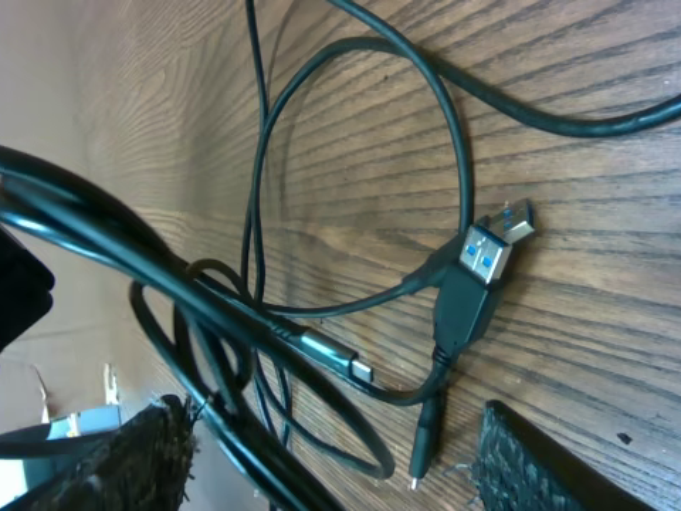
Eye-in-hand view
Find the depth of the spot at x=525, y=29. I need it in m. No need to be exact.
about 0.13 m
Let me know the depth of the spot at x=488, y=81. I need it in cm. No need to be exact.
about 14 cm
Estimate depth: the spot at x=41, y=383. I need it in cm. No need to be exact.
about 77 cm
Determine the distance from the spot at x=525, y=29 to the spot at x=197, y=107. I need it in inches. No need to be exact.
about 10 in
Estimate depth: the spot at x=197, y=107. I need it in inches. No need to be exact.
about 13 in
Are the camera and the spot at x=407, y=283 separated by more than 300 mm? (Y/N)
N
